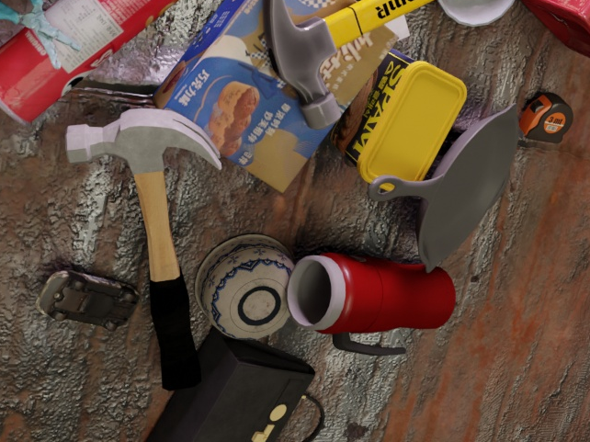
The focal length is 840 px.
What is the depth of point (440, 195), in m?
0.887
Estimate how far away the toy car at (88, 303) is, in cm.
85.4
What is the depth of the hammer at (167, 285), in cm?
83.7
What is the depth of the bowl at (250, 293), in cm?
92.2
